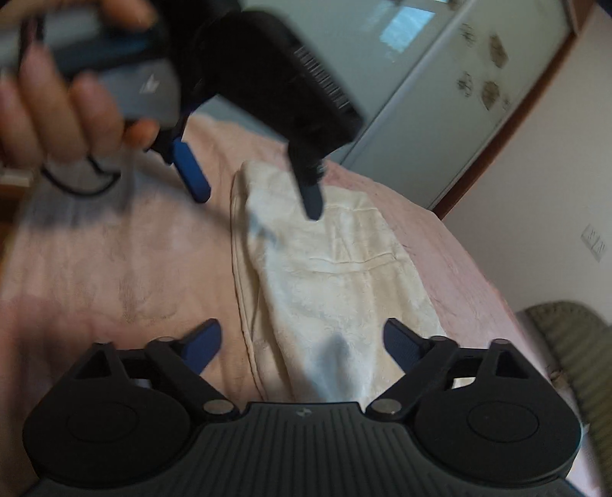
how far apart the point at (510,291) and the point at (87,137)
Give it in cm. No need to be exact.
164 cm
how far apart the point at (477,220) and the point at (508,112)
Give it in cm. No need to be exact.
74 cm
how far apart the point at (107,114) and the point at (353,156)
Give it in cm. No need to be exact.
114 cm
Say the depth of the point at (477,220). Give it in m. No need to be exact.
1.42 m
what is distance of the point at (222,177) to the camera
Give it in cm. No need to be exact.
29 cm
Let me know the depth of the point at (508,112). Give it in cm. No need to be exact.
125 cm
